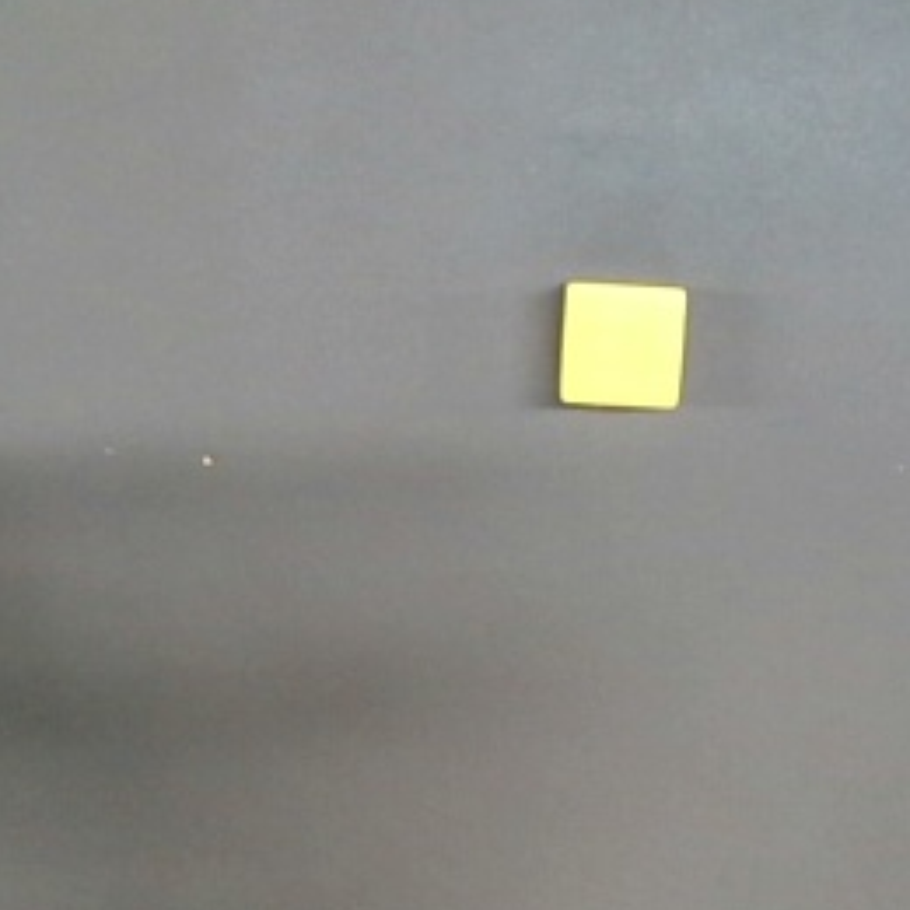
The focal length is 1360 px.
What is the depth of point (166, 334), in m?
0.604
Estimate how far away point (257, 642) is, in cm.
63.1
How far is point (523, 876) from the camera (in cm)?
65.1
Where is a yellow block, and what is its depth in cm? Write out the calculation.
Position in the image: (621, 327)
Opposite edges: (561, 343), (684, 348)
Span in pixels = sqrt((684 - 561)**2 + (348 - 343)**2) = 123 px
True span ~ 5.0 cm
Depth = focal length * true span / span in pixels = 1360 * 5.0 / 123 = 55.3 cm
